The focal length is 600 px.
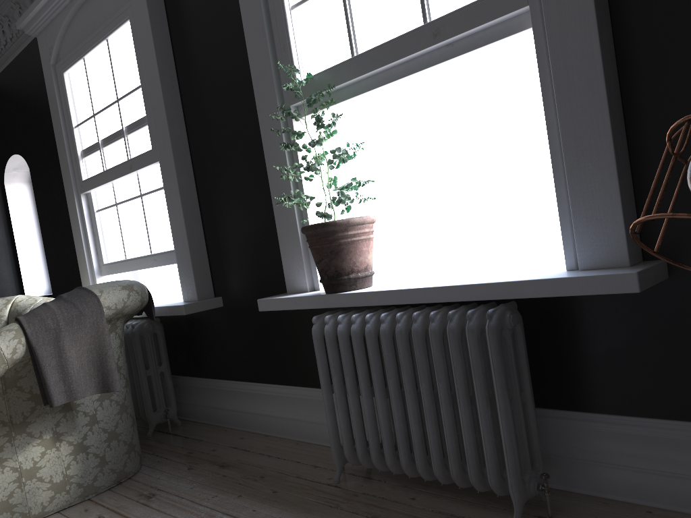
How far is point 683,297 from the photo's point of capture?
2.08m

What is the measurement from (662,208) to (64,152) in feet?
15.5

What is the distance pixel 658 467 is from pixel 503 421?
596mm

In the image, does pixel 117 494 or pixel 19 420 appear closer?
pixel 19 420

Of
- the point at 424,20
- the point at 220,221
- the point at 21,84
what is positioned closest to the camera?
the point at 424,20

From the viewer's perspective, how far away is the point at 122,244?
4.87 m

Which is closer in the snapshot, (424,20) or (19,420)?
(424,20)

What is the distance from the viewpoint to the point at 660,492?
86.2 inches

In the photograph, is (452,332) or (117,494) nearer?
(452,332)

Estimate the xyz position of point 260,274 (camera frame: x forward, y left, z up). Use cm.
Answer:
(371, 53, -2)

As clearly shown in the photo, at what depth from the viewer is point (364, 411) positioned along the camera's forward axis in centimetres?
270

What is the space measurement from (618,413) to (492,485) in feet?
1.83

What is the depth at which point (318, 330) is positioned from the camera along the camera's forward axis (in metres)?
2.87

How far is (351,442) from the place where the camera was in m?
2.84

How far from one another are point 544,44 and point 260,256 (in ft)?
6.86

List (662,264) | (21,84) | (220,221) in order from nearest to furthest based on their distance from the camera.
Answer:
(662,264) → (220,221) → (21,84)

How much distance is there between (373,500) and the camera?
2.65 metres

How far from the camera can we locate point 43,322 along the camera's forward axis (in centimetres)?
290

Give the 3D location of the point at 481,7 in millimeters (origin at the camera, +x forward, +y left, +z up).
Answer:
(2324, -528, 1025)

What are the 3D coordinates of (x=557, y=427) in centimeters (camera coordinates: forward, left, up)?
(246, -87, -64)

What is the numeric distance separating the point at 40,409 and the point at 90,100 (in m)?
2.74

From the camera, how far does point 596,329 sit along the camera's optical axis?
7.58 ft

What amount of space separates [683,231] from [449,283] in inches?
34.1
